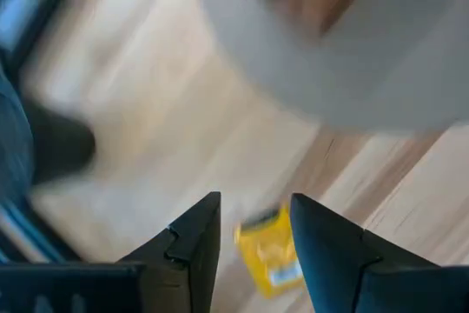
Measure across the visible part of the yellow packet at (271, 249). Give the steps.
Real size ≈ 7.5 cm
Edge pixels: (260, 216), (285, 290)
Size in pixels = sqrt((285 - 260)^2 + (290 - 216)^2) = 78 px
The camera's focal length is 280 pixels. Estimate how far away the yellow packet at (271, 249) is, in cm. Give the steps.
Distance = focal length * real size / size in pixels = 280 * 7.5 / 78 = 26.9 cm
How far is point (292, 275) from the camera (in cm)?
27.0
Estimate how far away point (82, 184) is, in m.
0.33
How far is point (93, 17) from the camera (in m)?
0.32
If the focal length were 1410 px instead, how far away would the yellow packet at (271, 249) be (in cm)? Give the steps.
Distance = focal length * real size / size in pixels = 1410 * 7.5 / 78 = 135.6 cm
